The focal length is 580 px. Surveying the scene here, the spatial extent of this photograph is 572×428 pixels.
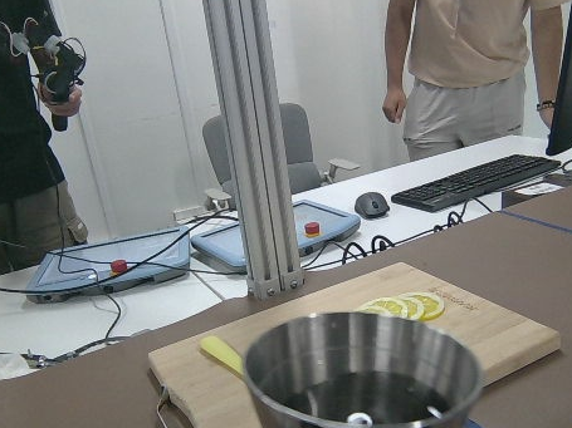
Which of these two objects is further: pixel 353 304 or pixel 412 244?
pixel 412 244

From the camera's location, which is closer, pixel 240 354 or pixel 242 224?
pixel 240 354

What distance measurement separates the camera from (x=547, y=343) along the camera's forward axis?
519 mm

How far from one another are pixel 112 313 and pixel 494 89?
52.80 inches

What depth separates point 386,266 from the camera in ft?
2.355

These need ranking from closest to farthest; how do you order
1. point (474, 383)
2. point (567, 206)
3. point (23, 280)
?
point (474, 383)
point (567, 206)
point (23, 280)

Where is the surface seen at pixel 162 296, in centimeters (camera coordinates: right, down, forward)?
(-21.4, 14.5, 102.0)

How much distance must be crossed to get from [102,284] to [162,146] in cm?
163.1

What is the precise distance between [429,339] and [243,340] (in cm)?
40.1

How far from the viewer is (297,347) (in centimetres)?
21.3

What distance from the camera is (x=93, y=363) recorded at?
0.624 meters

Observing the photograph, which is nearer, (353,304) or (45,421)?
(45,421)

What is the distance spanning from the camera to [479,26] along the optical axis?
1.677 meters

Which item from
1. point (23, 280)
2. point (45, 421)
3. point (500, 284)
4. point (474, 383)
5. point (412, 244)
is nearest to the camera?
point (474, 383)

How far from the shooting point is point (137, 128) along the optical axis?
2.557m

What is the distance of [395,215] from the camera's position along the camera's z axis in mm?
1268

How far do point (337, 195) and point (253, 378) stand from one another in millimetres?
1290

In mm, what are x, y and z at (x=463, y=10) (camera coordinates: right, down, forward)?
(503, -577, 1679)

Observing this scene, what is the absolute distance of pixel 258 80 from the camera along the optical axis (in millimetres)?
648

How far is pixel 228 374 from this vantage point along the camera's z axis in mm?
534

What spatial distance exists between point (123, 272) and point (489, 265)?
64.9 cm

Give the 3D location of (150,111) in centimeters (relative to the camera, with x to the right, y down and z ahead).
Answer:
(-58.1, -44.0, 256.6)

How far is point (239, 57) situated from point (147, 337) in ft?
1.067
